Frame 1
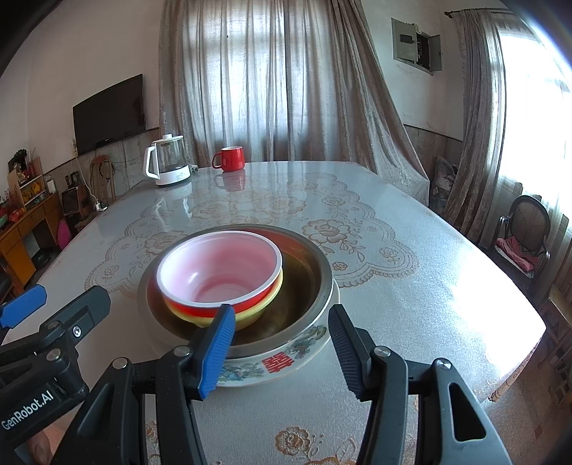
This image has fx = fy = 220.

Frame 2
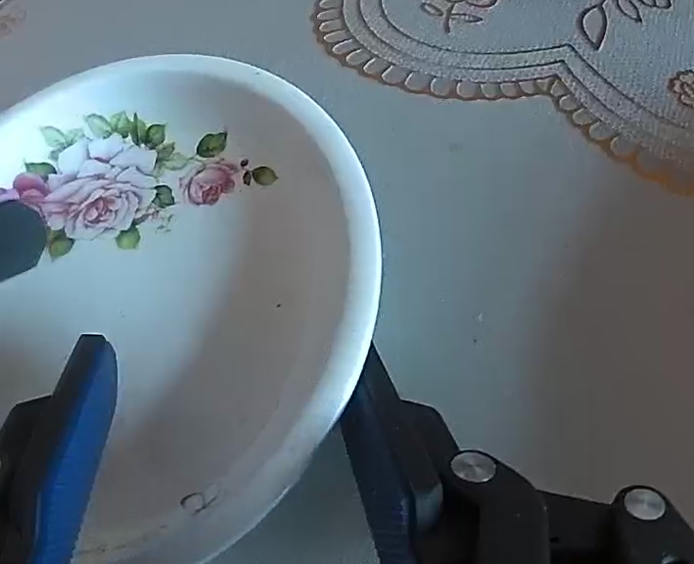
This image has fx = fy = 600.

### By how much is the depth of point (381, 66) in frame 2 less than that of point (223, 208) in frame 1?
28.3 centimetres

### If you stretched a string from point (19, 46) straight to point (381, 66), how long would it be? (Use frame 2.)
17.9 centimetres

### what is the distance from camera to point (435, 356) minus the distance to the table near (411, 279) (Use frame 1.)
-9.9 centimetres

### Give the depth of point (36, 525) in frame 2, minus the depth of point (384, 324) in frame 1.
-14.1 centimetres

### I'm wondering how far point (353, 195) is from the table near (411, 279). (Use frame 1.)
31.2 centimetres

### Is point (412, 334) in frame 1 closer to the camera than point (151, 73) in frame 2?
nope

